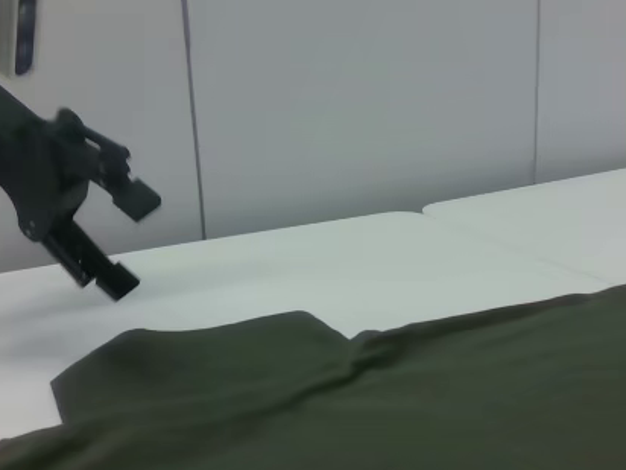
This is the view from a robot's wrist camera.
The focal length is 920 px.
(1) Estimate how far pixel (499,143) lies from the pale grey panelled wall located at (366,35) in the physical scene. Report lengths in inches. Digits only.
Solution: 7.8
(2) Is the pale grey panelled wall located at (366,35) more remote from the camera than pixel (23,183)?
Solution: yep
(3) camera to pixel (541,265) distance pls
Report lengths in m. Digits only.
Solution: 0.726
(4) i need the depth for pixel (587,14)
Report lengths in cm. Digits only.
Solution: 100.3
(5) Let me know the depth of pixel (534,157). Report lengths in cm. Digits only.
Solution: 102.4
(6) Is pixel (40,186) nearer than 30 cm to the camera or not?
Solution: nope
